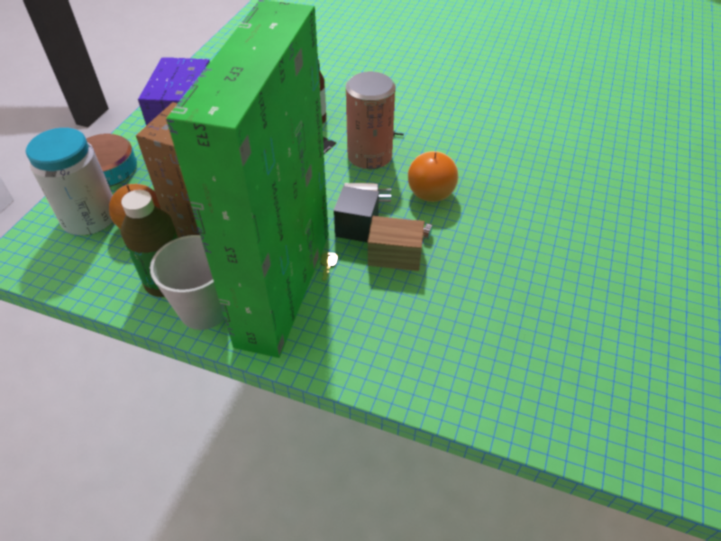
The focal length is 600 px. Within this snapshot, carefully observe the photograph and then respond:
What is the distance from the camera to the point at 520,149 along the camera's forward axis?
895mm

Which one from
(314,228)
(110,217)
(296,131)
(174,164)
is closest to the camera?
(296,131)

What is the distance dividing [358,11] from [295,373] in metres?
0.82

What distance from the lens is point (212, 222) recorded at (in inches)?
20.17

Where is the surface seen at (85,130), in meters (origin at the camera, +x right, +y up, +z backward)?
(-1.020, 0.519, -2.227)

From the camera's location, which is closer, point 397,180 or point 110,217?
point 110,217

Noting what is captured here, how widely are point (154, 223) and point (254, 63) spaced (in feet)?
0.78

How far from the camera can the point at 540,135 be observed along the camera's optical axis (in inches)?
36.07

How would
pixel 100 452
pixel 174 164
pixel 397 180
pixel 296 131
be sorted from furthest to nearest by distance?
pixel 100 452 > pixel 397 180 > pixel 174 164 > pixel 296 131

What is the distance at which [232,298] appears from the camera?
59.1 centimetres

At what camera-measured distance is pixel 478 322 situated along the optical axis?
0.69 m

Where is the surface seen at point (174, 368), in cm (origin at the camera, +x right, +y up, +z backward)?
(-48.3, -25.4, -155.9)

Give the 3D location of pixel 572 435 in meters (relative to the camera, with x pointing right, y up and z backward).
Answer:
(0.211, -0.164, -0.598)

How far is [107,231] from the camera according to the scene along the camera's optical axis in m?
0.79

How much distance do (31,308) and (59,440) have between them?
84.4 centimetres

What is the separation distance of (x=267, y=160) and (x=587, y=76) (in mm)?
737

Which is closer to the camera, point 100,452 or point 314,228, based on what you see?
point 314,228

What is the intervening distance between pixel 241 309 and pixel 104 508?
97.8cm

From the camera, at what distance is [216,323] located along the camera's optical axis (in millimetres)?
683

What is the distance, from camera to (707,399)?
2.045 feet

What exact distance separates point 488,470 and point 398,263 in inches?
32.85

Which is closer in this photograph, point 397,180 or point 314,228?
point 314,228

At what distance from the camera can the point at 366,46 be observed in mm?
1090
